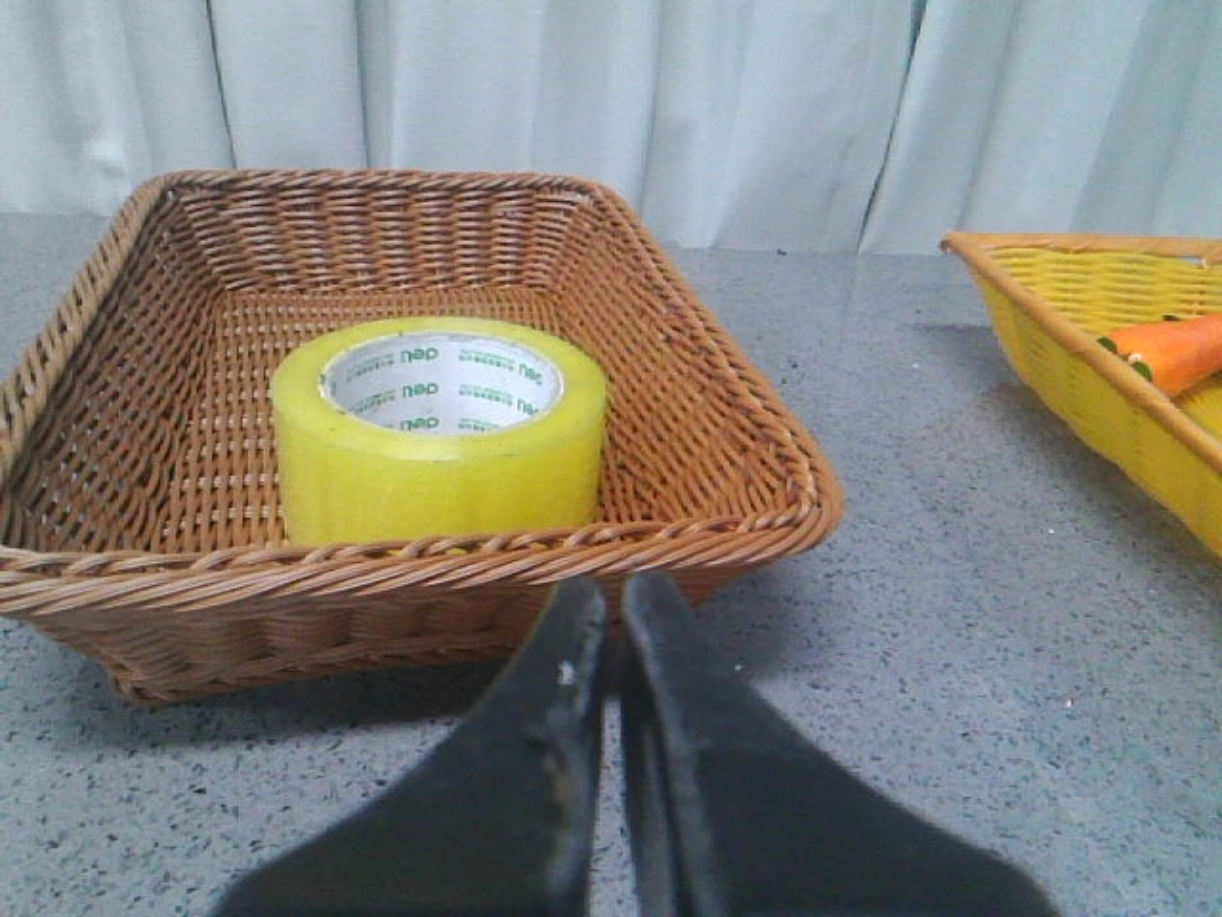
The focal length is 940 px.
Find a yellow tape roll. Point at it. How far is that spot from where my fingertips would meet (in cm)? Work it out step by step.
Where the fingertips would meet: pixel (608, 688), depth ≈ 11.6 cm
Yellow tape roll: pixel (482, 447), depth ≈ 27.8 cm
Ahead = object depth − fingertip depth = 27.8 − 11.6 = 16.2 cm
Right of the fingertips ≈ -3.8 cm
Down from the fingertips ≈ -2.5 cm
Distance = √(ahead² + right² + down²) = √(16.2² + (-3.8)² + (-2.5)²) = 16.8 cm
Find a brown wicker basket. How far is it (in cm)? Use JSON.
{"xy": [527, 249], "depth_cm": 52.2}
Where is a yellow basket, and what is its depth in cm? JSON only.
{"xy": [1110, 291], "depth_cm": 52.3}
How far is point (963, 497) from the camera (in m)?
0.404
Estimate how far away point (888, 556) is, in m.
0.363
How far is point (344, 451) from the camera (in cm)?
27.4
